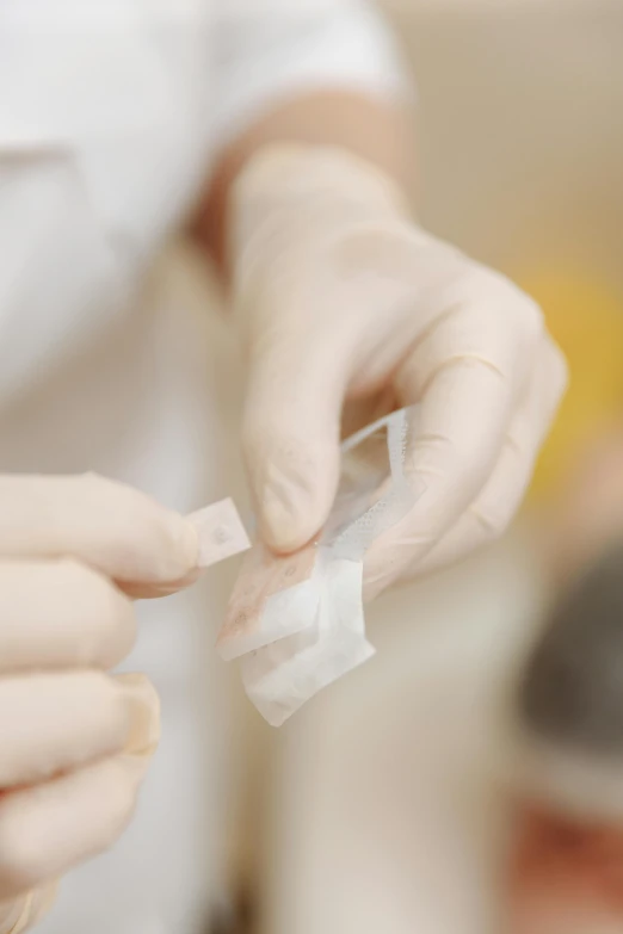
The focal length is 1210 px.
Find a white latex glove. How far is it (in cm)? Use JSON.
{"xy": [376, 357], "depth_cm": 34.3}
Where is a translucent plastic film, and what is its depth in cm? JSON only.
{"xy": [320, 579], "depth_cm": 28.3}
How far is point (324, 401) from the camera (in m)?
0.316
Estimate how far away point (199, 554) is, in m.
0.308
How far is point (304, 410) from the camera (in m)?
0.310
